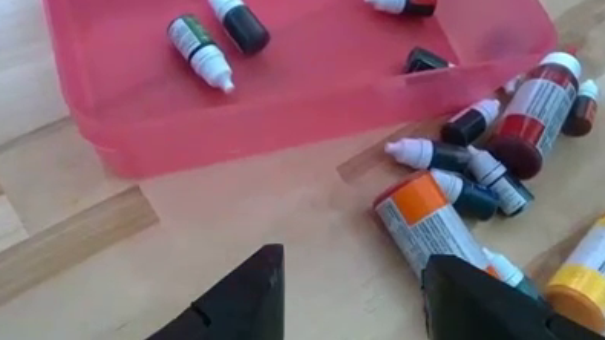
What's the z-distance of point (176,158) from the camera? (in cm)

24.1cm.

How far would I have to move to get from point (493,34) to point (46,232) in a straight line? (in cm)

About 27.6cm.

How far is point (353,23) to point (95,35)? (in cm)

Close to 15.7cm.

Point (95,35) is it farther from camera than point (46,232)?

yes

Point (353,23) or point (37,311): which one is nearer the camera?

The closer one is point (37,311).

